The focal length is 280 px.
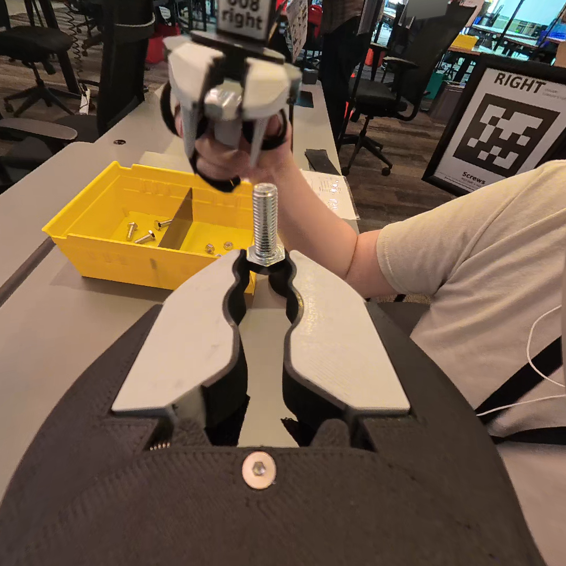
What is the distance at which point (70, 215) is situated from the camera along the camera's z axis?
406mm

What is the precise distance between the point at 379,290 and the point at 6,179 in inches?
85.60

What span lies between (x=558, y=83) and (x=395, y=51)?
3666mm

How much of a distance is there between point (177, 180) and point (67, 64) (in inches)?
121.36

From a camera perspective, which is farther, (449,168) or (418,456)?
(449,168)

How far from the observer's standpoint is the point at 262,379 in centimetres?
38.8

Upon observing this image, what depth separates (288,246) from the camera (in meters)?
0.408

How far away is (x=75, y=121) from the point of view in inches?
49.88

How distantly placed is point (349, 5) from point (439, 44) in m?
0.693

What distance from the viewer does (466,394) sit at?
1.038ft

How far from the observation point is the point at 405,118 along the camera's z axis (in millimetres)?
2146

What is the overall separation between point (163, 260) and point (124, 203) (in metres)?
0.244

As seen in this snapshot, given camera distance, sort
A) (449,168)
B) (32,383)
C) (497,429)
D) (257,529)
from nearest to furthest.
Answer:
(257,529), (497,429), (32,383), (449,168)

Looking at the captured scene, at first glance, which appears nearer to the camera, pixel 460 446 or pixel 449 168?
pixel 460 446

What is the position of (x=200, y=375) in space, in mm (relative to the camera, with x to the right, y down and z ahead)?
(-21, 23, 70)

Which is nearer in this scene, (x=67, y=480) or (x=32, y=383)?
(x=67, y=480)

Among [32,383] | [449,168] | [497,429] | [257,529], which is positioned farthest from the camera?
[449,168]

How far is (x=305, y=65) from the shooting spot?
10.967 ft

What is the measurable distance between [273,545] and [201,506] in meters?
0.012

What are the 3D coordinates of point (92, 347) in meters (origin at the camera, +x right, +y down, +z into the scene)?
(-0.260, 0.087, 0.375)

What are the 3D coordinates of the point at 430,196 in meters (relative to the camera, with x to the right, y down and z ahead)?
(1.179, -0.697, 2.322)

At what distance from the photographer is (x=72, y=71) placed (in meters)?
2.417

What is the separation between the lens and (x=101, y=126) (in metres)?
0.980
